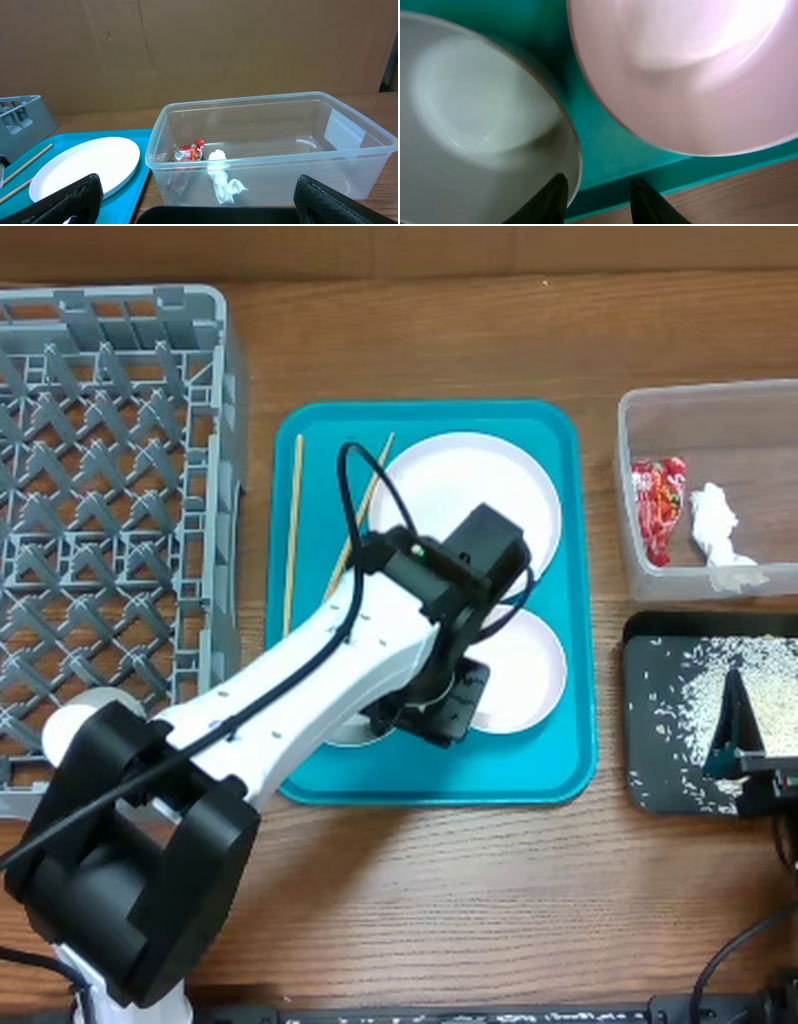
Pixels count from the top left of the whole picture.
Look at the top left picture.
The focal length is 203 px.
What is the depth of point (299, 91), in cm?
61.9
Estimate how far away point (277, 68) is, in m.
0.588
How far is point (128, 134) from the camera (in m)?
0.498
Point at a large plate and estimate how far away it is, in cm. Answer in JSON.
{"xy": [87, 164], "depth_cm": 40.8}
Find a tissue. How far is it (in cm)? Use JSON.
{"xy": [221, 177], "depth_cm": 26.5}
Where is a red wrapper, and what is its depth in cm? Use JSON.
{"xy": [190, 151], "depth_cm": 39.4}
